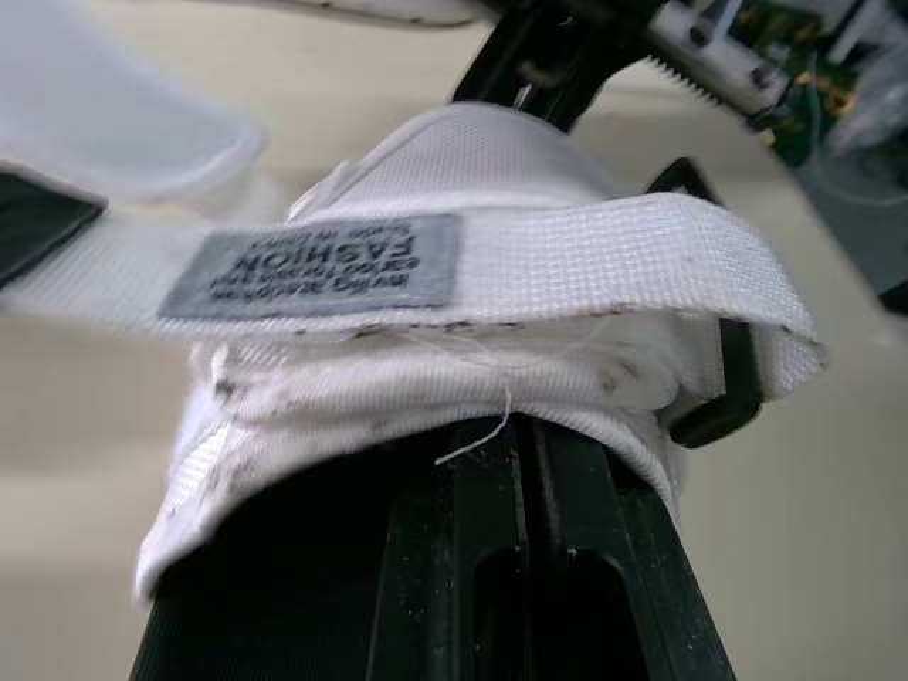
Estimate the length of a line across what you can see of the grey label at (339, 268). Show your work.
Real size ≈ 3.5 cm
Endpoints: (175, 283), (457, 258)
Size in pixels = sqrt((457 - 175)^2 + (283 - 258)^2) = 283 px
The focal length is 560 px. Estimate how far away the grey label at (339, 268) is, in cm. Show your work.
Distance from the camera = focal length * real size / size in pixels = 560 * 3.5 / 283 = 6.9 cm
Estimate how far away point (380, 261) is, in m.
0.067
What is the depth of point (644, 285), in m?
0.061
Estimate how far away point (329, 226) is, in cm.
7.5
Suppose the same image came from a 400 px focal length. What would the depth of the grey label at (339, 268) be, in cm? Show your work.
Distance from the camera = focal length * real size / size in pixels = 400 * 3.5 / 283 = 4.9 cm
